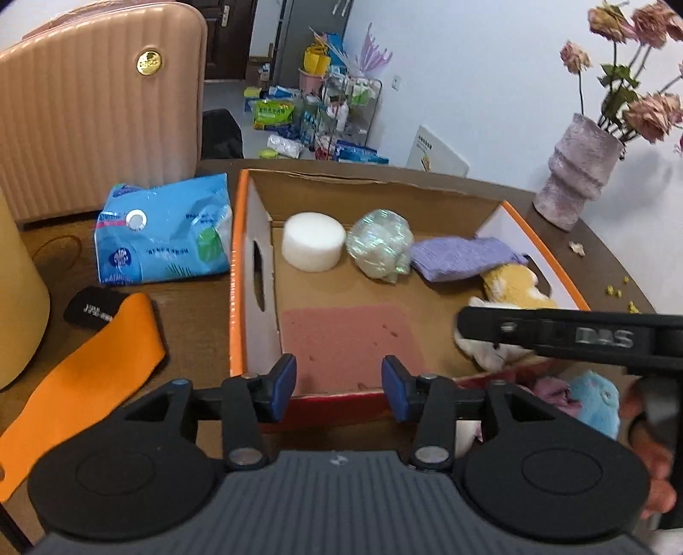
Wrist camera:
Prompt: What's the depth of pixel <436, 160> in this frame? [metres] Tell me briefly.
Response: Roughly 1.261 meters from the viewpoint.

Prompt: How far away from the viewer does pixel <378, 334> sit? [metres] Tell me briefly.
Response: Maybe 0.229 meters.

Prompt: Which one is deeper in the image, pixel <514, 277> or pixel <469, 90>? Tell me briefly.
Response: Probably pixel <469, 90>.

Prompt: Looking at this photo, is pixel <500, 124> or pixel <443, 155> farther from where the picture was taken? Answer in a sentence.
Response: Pixel <443, 155> is the more distant one.

